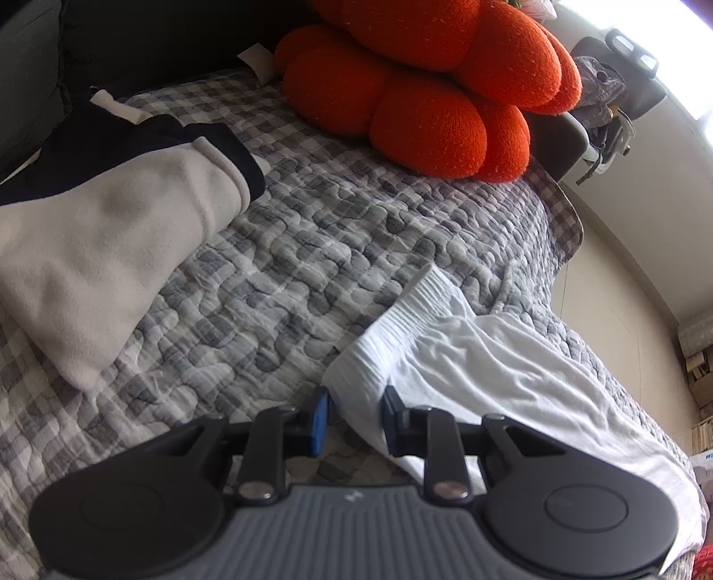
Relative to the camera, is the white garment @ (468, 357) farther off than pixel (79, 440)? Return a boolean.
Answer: true
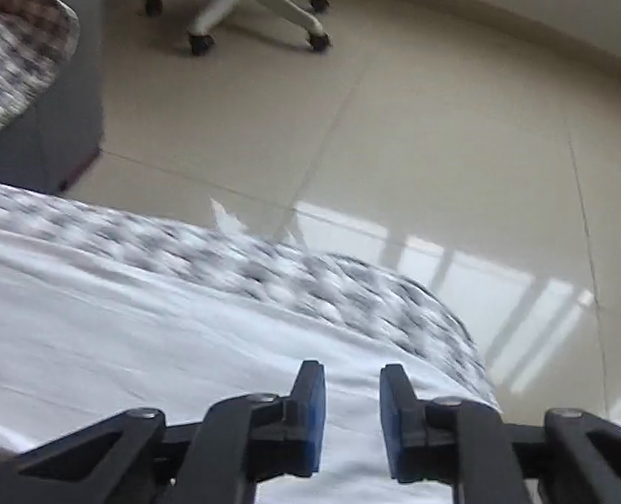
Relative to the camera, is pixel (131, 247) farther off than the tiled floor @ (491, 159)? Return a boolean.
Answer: false
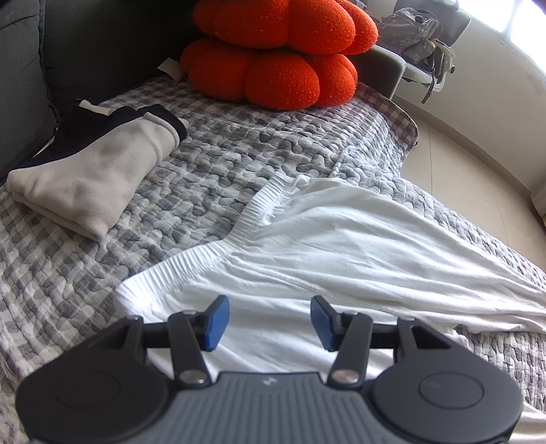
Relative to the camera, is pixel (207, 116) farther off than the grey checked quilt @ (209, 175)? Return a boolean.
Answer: true
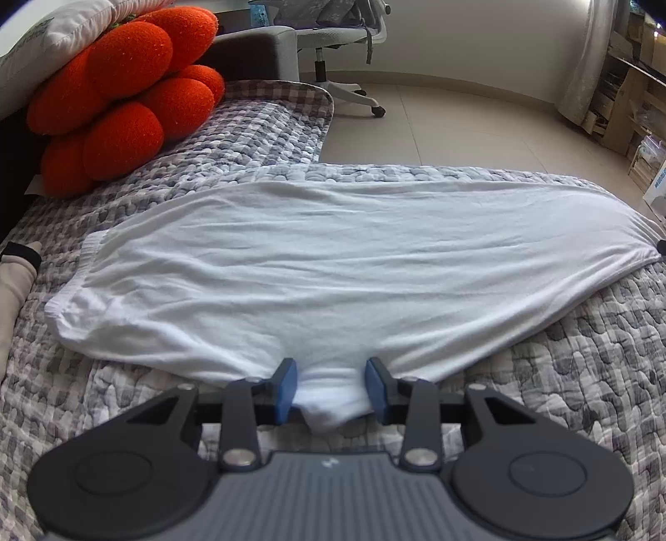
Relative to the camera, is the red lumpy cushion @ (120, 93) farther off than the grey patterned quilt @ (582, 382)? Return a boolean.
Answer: true
